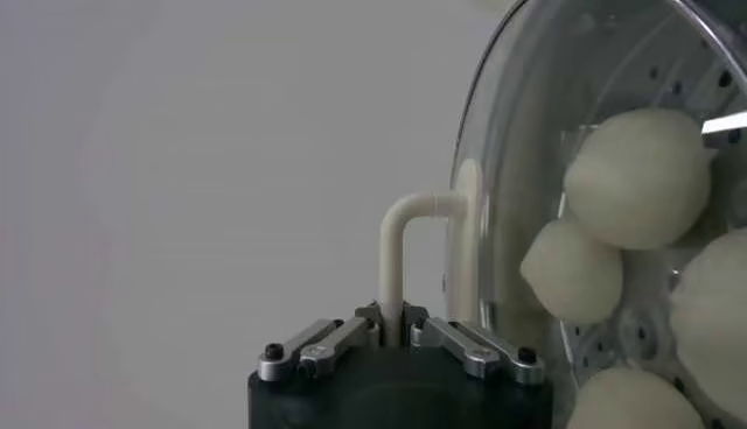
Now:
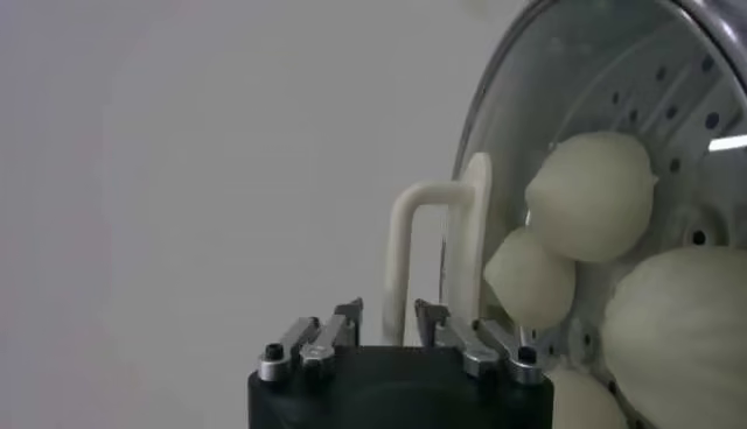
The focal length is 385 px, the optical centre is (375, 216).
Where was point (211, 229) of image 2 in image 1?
[236, 243]
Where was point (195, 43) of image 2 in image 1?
[210, 60]
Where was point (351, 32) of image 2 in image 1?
[364, 36]
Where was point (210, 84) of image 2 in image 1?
[227, 99]
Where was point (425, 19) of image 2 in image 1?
[437, 17]
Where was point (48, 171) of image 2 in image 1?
[75, 196]
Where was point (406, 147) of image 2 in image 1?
[427, 147]
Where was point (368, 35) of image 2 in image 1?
[380, 38]
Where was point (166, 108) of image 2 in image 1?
[185, 126]
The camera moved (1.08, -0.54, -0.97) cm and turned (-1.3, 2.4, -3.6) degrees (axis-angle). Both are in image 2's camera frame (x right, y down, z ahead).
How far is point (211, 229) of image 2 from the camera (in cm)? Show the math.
Match in image 1: (236, 243)
Lens distortion: small
Corrected for the turn = (236, 243) rotated by (1.3, -2.4, 3.6) degrees = (216, 225)
Shift in x = 216 − 211 = 5 px, too small to triangulate
Depth ≈ 52.3 cm
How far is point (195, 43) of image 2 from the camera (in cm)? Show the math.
Match in image 1: (210, 60)
Lens distortion: small
Corrected for the turn = (210, 60) rotated by (1.3, -2.4, 3.6) degrees = (200, 36)
Shift in y = 36 − 43 = -7 px, too small to triangulate
Depth ≈ 51.0 cm
